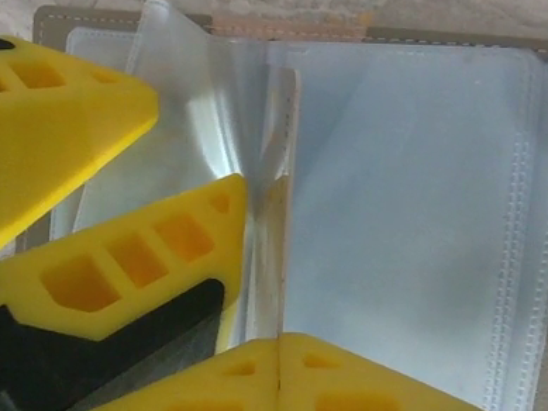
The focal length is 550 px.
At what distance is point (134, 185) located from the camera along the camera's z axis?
0.158 m

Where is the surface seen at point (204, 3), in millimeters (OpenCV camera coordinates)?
(-19, -54, 143)

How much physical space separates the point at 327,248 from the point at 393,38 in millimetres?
53

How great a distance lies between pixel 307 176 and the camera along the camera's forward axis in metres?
0.135

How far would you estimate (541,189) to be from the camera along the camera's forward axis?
0.120 meters

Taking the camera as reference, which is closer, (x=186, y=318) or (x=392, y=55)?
(x=186, y=318)

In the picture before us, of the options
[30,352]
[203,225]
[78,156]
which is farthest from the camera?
[78,156]

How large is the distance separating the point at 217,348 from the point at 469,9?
0.091 metres

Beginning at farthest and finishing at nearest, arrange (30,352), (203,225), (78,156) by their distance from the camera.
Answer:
(78,156) → (203,225) → (30,352)

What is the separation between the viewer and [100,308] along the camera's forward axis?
9.5 cm

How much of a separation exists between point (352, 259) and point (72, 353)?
0.074m

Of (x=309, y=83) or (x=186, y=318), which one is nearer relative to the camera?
(x=186, y=318)

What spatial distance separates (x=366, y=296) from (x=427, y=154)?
0.038 m

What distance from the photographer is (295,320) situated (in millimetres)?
146

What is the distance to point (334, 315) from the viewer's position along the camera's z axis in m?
0.142

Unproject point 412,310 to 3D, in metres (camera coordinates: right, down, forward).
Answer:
(0.033, 0.025, 0.136)

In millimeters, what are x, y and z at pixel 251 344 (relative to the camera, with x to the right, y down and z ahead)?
(-4, 22, 89)

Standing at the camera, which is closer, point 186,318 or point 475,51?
point 186,318

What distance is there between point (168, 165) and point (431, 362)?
8.5cm

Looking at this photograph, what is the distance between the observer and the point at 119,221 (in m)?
0.102

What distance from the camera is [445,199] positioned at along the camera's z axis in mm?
127

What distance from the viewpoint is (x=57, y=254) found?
9.1 cm

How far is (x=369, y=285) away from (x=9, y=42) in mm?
104
